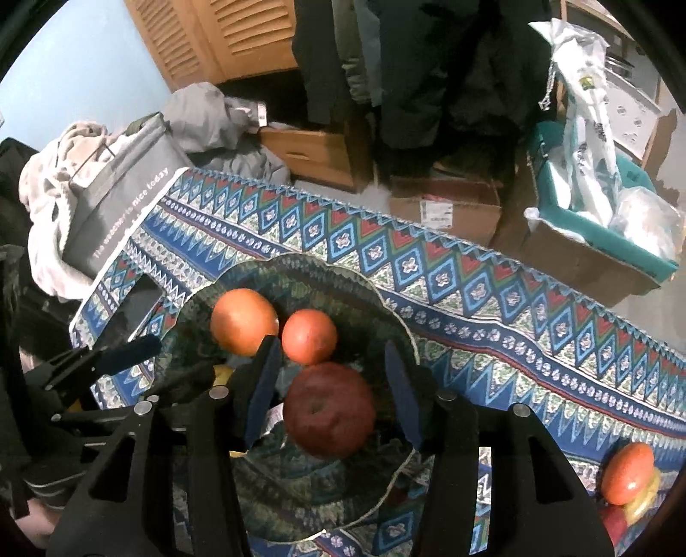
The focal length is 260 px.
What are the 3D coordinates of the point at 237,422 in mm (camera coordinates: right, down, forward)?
(-28, 44, 68)

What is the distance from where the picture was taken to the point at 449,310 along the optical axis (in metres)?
0.21

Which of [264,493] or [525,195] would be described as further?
[525,195]

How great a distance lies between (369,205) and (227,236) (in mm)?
541

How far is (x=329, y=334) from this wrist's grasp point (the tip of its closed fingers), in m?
0.08

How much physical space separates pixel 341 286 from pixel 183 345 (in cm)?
16.9

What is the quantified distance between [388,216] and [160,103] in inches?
42.93

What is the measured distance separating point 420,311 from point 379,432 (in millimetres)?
110

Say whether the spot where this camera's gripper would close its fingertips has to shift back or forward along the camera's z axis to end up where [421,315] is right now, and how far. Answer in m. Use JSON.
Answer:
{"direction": "forward", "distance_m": 0.093}

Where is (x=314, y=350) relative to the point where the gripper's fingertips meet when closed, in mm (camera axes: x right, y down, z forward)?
(-15, 21, 74)

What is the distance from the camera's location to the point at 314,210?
29.1cm

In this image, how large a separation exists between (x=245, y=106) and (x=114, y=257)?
62.2 cm

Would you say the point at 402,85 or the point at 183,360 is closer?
the point at 183,360

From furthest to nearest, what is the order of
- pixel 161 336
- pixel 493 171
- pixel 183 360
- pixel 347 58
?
pixel 493 171
pixel 347 58
pixel 161 336
pixel 183 360

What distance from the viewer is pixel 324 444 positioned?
0.14m

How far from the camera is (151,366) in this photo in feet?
0.86

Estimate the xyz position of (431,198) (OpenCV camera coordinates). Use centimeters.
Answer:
(24.8, -19.5, 60.4)

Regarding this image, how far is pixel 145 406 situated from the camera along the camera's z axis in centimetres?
6.4

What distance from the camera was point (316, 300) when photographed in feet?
0.83

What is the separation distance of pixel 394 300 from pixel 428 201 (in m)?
0.39

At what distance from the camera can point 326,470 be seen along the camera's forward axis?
17.5 cm

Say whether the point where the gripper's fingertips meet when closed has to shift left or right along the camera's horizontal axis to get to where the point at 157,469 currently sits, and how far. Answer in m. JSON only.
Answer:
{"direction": "left", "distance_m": 0.049}

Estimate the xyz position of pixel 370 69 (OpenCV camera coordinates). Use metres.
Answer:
(0.064, -0.346, 0.337)

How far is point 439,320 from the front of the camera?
0.21 m

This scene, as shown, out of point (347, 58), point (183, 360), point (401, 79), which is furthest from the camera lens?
point (347, 58)

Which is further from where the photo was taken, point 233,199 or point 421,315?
point 233,199

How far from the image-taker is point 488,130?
0.38 metres
